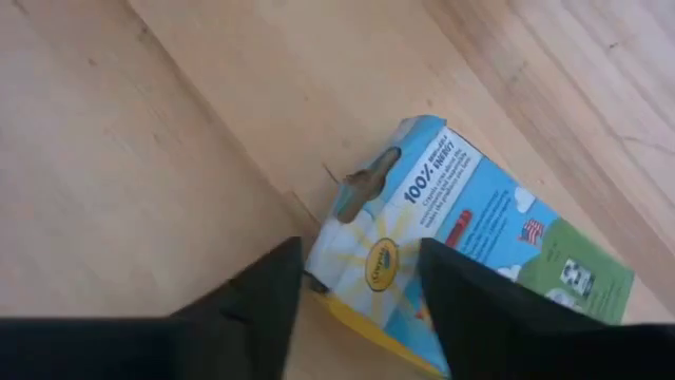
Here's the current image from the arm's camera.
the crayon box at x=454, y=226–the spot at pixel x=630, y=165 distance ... 13.5 cm.
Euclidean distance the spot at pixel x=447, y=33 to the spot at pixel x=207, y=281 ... 15.2 cm.
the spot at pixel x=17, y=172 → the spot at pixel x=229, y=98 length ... 7.0 cm.
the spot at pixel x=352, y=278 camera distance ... 9.8 cm.
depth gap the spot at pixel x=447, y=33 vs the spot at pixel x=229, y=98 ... 3.4 cm.
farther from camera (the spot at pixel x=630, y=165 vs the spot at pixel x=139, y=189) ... The spot at pixel x=630, y=165.
